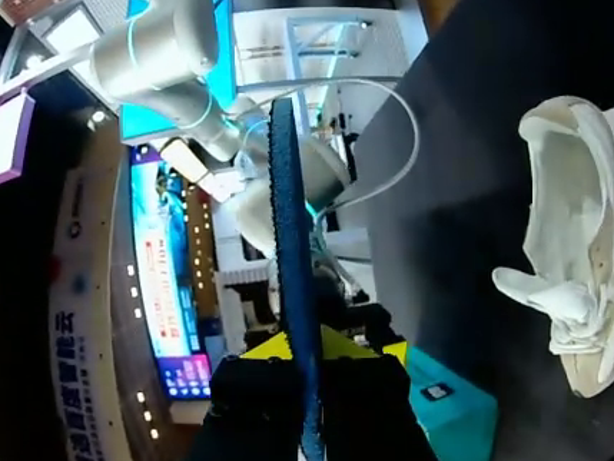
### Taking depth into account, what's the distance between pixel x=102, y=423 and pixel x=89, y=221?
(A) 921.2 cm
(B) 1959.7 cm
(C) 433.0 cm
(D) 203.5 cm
(C)

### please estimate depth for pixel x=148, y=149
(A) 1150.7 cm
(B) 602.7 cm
(B)

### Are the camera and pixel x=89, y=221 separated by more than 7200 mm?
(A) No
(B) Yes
(A)

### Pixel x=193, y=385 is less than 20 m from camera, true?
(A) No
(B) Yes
(B)

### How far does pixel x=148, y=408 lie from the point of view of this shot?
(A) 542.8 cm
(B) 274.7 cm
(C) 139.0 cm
(A)

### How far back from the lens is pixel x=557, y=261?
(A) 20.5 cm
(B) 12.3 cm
(A)

